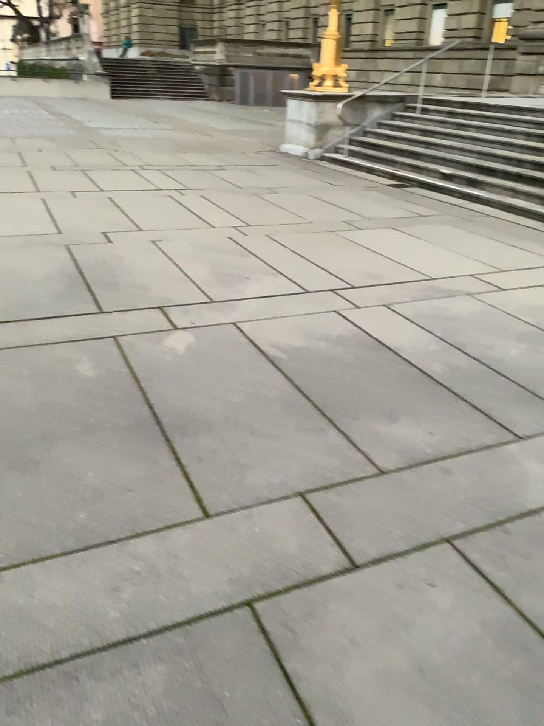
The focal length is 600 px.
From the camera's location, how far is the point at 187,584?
5.98 feet

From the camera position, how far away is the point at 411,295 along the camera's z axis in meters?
4.42

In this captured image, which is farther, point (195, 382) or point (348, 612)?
point (195, 382)

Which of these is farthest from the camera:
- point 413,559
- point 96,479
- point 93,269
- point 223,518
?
point 93,269

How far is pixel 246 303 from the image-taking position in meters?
4.09

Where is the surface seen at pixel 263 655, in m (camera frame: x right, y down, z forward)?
(-0.02, 0.81, 1.62)

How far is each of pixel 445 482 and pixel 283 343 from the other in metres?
1.43

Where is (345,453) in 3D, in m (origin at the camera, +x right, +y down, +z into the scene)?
(0.31, 0.41, 2.52)

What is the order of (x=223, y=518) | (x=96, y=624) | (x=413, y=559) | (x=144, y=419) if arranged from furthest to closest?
(x=144, y=419), (x=223, y=518), (x=413, y=559), (x=96, y=624)

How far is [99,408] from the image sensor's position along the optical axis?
9.06 ft

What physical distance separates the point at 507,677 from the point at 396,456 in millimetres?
1026

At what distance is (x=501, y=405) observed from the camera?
2.96m

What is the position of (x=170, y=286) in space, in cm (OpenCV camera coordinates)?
(-72, -49, 431)

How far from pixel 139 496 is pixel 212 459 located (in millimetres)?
356

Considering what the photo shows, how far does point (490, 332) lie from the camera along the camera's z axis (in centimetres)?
384

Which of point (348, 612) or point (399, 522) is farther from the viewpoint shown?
point (399, 522)

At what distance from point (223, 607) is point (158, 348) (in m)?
1.86

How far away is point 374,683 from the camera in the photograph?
1552mm

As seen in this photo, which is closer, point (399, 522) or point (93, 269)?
point (399, 522)

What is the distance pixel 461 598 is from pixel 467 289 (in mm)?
3198

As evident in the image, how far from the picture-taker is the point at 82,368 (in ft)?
10.2

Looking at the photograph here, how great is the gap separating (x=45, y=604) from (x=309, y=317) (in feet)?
8.35

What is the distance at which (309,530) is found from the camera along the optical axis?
207 centimetres
